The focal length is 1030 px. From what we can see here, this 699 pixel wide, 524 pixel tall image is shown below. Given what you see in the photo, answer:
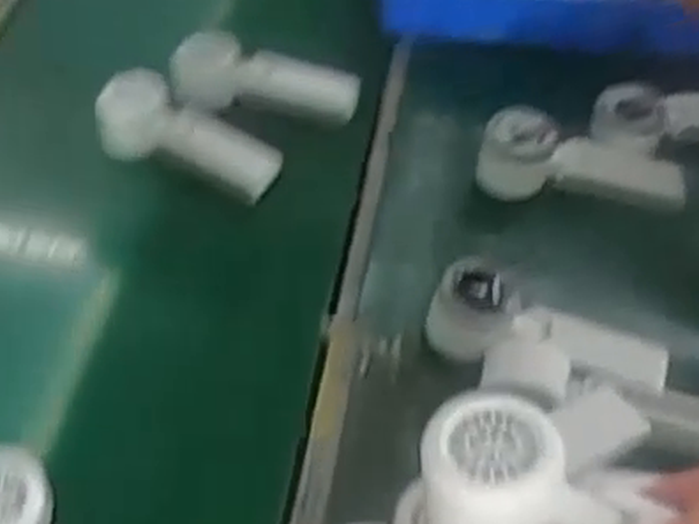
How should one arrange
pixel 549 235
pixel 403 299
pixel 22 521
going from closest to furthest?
pixel 22 521 < pixel 549 235 < pixel 403 299

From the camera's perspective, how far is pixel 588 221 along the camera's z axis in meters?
0.85

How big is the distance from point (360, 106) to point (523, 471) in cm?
57.9

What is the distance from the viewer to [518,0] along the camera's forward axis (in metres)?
0.96

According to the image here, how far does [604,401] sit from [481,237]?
0.767 ft

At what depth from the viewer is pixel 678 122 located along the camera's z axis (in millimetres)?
869

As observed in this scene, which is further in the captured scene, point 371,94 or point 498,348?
point 371,94

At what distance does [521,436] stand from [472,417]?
2.2cm

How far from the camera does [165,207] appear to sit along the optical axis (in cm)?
91.4

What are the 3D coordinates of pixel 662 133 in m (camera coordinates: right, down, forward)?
(0.257, -0.106, 0.860)

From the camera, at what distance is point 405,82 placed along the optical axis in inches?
38.06

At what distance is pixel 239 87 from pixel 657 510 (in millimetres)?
627

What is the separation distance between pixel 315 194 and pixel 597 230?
9.69 inches

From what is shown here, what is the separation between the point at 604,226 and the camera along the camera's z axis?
848mm

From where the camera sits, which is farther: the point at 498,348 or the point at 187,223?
the point at 187,223

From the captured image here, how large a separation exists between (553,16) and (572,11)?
18 millimetres

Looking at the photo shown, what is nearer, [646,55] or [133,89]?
[133,89]

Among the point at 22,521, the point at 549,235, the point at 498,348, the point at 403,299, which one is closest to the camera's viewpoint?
the point at 22,521

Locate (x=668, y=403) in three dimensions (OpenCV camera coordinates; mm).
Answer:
(205, 91, 673)

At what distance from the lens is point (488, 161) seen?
82.2cm

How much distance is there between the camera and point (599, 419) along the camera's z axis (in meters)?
0.63

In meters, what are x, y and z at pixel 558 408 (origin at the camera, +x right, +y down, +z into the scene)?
(0.128, 0.090, 0.636)

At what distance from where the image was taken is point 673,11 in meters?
0.94
